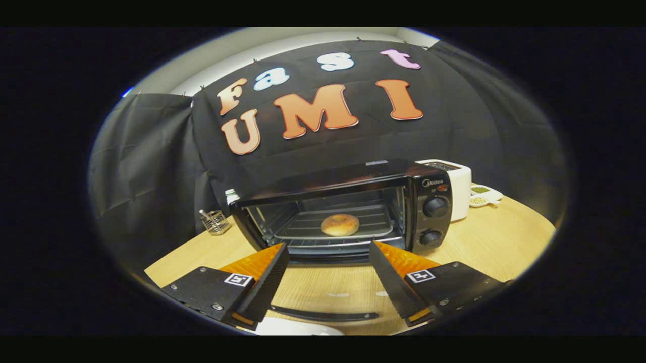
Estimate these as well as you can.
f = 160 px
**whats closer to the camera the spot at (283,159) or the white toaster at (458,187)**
The white toaster at (458,187).

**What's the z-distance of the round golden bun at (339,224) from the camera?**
Roughly 29.5 centimeters.

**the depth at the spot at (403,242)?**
Roughly 22.3 centimeters.

